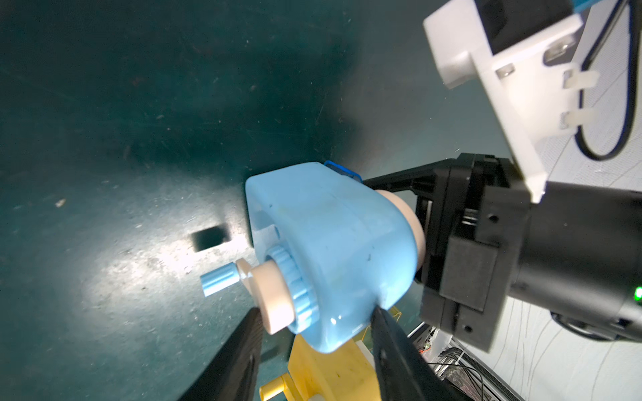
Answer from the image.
* **depth of the surface at (105, 227):** 3.9 inches
* **farther target (the surface at (378, 166), the surface at (529, 194)):** the surface at (378, 166)
* **the surface at (101, 270) z distance from camera:** 4.1 inches
* **camera range to the surface at (181, 89):** 3.7 inches
* **the surface at (412, 354) depth value:** 2.7 inches
* **the surface at (273, 225) camera distance:** 4.0 inches
